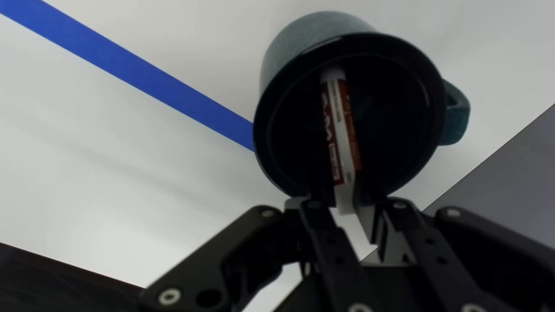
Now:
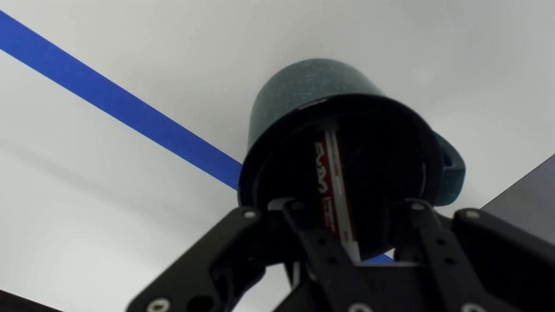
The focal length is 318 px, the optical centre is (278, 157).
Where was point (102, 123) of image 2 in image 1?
[120, 90]
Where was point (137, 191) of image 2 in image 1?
[156, 155]
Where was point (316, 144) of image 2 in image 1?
[322, 95]
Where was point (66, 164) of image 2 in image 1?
[89, 131]
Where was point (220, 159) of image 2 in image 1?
[232, 120]
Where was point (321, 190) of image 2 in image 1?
[327, 138]
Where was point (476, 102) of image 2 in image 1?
[477, 53]
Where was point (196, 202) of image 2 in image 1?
[211, 163]
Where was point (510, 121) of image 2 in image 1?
[512, 70]
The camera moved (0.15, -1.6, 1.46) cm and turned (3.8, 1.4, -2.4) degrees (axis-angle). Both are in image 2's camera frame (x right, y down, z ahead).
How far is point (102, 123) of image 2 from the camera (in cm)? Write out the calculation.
Match in image 1: (120, 90)
Lens distortion: small
Corrected for the turn = (120, 90) rotated by (-3.8, -1.4, 2.4) degrees = (115, 104)
Parallax in y = 104 - 123 = -19 px
Pixels from centre = 104 - 157 = -53 px
Depth = (focal length * move down - pixels from centre * move ahead) / parallax = (318 * (-1.6) - (-53) * 1.46) / (-19) = (-508.8 - (-77.38)) / (-19) = -431.42 / (-19) = 22.7 cm
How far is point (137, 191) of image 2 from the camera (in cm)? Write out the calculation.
Match in image 1: (156, 155)
Lens distortion: small
Corrected for the turn = (156, 155) rotated by (-3.8, -1.4, 2.4) degrees = (147, 171)
Parallax in y = 171 - 191 = -20 px
Pixels from centre = 171 - 157 = 14 px
Depth = (focal length * move down - pixels from centre * move ahead) / parallax = (318 * (-1.6) - 14 * 1.46) / (-20) = (-508.8 - 20.44) / (-20) = -529.24 / (-20) = 26.5 cm
